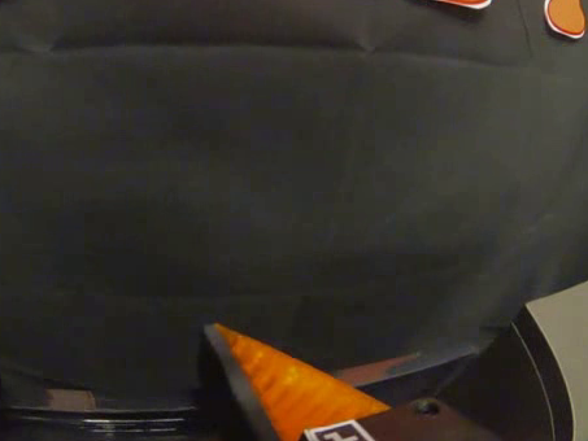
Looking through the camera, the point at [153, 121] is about 39.1 centimeters away.
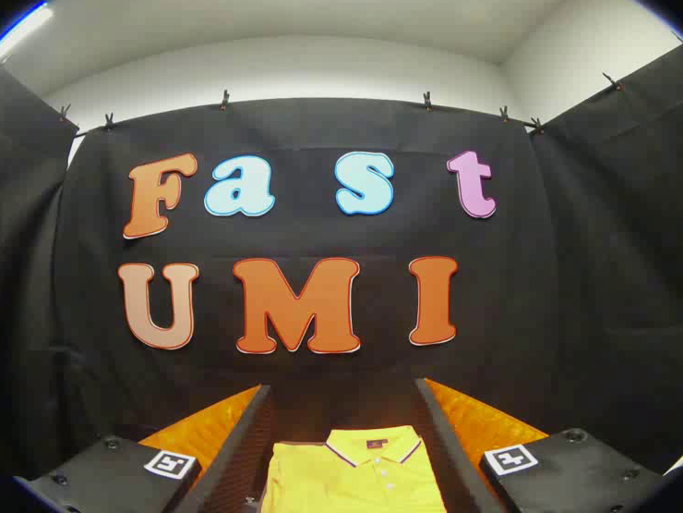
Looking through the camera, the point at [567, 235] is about 103.3 centimeters away.
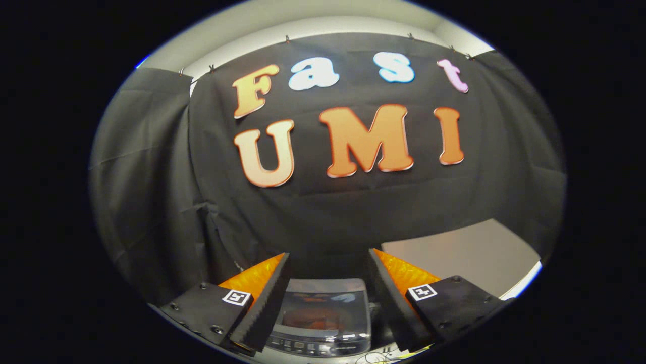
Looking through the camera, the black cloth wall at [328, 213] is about 71.0 centimeters away.
